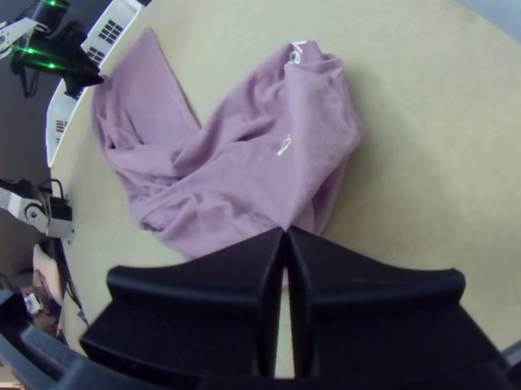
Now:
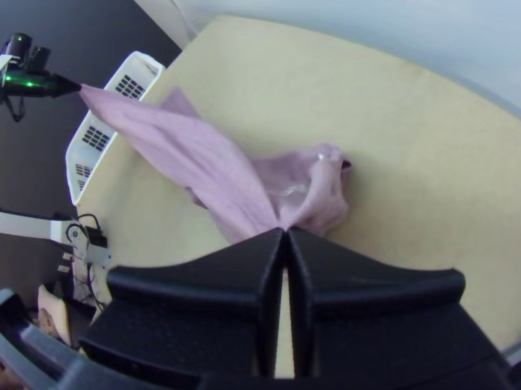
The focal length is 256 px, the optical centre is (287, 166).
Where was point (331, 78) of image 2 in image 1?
[343, 10]
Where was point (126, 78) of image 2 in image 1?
[110, 23]
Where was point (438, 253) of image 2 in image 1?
[474, 296]
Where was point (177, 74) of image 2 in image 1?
[154, 12]
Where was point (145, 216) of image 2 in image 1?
[103, 187]
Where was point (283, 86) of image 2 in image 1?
[274, 19]
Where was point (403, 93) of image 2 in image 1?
[448, 43]
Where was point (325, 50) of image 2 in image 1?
out of view
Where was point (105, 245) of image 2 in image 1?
[69, 217]
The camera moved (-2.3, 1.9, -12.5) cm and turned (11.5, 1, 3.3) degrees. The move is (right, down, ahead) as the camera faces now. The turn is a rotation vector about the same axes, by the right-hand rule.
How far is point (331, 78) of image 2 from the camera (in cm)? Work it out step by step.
In image 1: (343, 10)
Lens distortion: too large to triangulate
Depth ~ 40.1 cm
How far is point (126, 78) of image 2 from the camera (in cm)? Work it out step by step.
In image 1: (110, 23)
Lens distortion: too large to triangulate
Depth ~ 87.6 cm
